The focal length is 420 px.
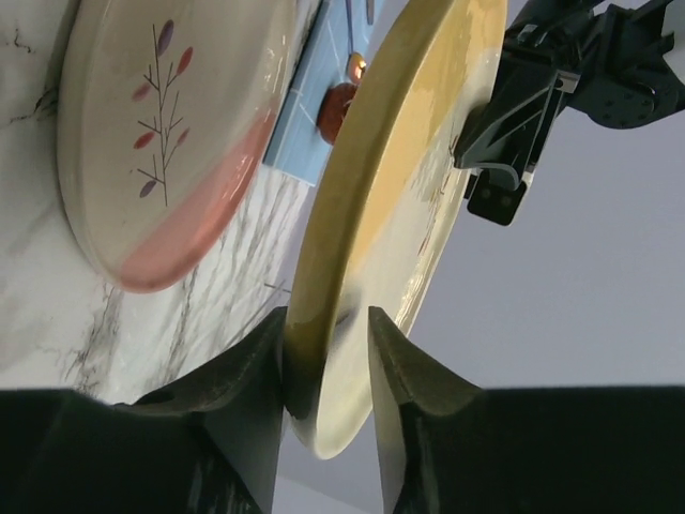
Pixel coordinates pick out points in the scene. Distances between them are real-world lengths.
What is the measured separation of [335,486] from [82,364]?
684mm

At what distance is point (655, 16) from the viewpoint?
29.7cm

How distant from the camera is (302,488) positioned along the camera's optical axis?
2.555 feet

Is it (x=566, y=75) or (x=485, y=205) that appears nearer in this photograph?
(x=566, y=75)

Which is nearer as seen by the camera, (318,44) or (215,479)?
(215,479)

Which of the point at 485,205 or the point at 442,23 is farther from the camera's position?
the point at 485,205

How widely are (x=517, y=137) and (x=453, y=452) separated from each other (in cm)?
28.2

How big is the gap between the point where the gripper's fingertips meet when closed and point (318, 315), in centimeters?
4.1

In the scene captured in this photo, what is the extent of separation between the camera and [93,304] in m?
0.209

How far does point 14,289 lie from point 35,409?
15.5 cm

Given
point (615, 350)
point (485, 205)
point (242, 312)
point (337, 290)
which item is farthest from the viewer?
point (615, 350)

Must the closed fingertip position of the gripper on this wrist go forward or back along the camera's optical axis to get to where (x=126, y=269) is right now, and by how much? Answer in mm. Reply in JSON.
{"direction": "forward", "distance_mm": 58}

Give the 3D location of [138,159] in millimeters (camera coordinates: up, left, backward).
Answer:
(44, 91, -183)

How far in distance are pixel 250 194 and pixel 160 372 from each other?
6.90 inches

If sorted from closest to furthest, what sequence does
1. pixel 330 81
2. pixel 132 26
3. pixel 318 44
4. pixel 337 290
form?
1. pixel 337 290
2. pixel 132 26
3. pixel 318 44
4. pixel 330 81

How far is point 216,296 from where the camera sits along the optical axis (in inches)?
16.47

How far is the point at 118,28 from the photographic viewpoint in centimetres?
13.9

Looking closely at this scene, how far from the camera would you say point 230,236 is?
388 mm

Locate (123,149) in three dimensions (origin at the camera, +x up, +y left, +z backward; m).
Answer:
(0.045, 0.090, -0.169)

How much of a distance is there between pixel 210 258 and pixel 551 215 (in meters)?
0.580

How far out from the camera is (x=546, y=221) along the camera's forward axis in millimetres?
702

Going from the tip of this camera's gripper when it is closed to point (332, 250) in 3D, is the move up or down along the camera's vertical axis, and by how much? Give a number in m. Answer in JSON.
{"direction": "up", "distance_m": 0.022}

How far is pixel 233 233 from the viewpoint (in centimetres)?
39.3

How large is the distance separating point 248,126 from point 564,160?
58.8 cm

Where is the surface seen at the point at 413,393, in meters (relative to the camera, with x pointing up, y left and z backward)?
(-0.024, -0.012, -0.074)

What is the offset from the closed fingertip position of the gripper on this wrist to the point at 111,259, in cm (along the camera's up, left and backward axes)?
(1.9, 10.1, -4.2)

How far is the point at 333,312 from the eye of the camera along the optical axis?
0.360 feet
